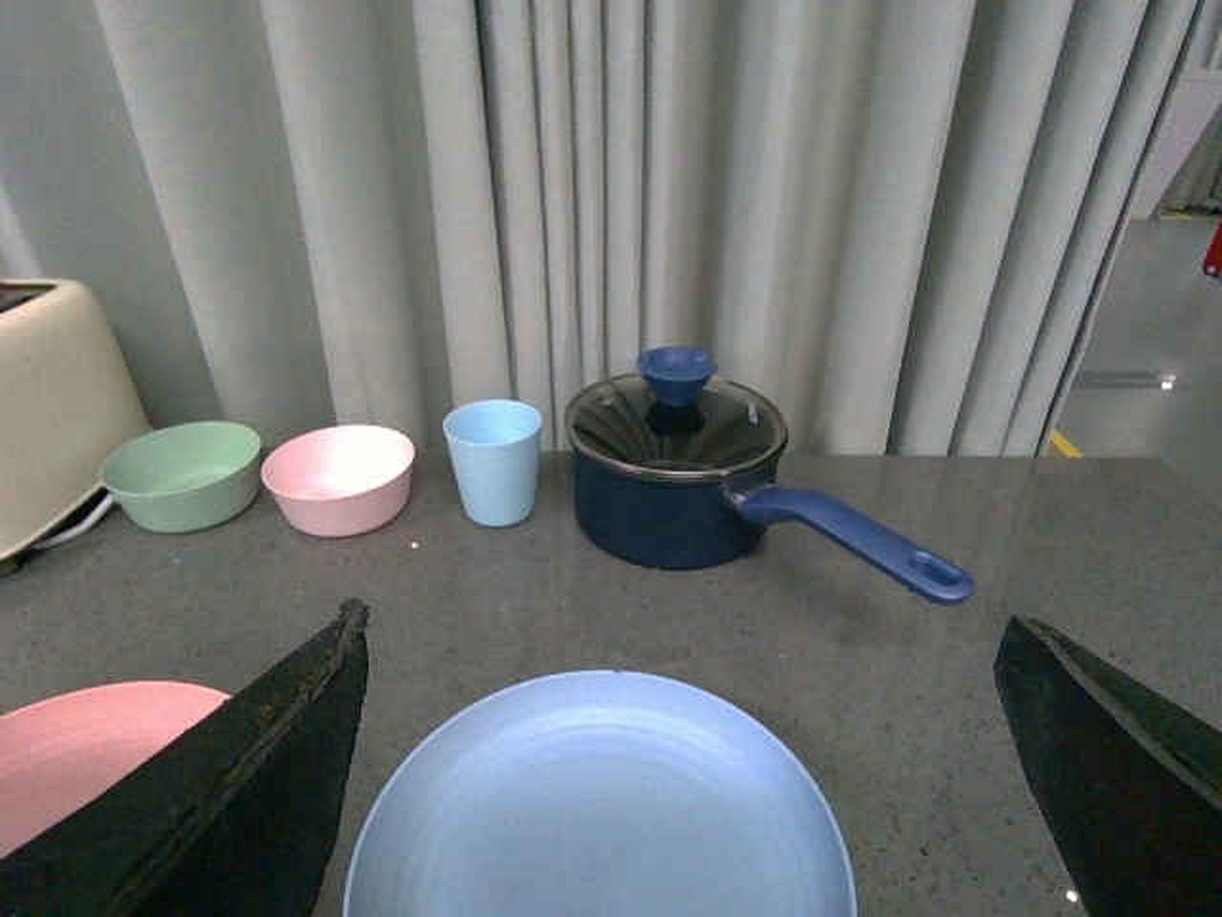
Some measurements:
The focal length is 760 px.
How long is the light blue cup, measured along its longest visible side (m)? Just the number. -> 0.112
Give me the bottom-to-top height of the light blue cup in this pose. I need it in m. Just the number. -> 0.083
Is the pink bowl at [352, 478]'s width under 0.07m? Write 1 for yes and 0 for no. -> 0
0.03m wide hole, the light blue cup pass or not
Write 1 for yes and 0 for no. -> 0
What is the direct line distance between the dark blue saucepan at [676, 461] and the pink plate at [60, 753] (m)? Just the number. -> 0.398
